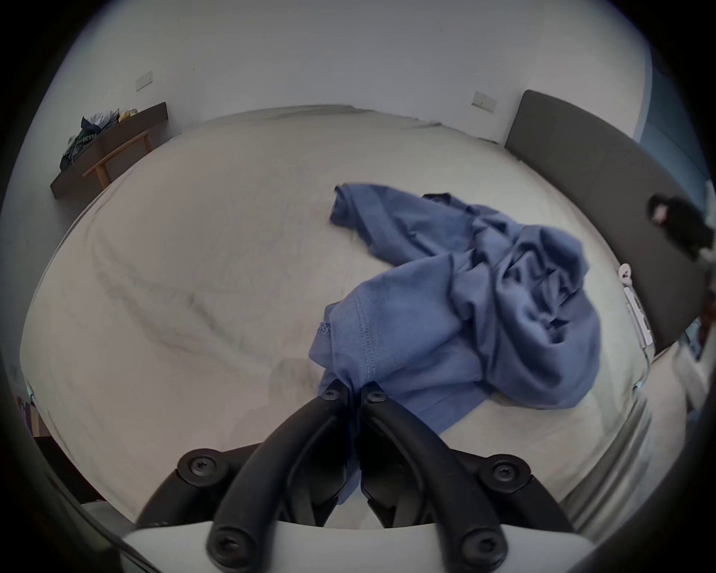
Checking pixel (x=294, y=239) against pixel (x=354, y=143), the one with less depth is pixel (x=294, y=239).
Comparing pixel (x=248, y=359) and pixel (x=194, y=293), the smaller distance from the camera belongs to pixel (x=248, y=359).
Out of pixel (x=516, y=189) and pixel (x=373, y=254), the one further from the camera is pixel (x=516, y=189).
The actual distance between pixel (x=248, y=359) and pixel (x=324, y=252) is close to 12.7 cm.
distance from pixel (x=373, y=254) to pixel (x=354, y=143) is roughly 40.9 cm
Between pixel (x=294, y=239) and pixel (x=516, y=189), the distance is 63.3 cm.
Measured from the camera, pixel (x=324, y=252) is 21.6 cm away.
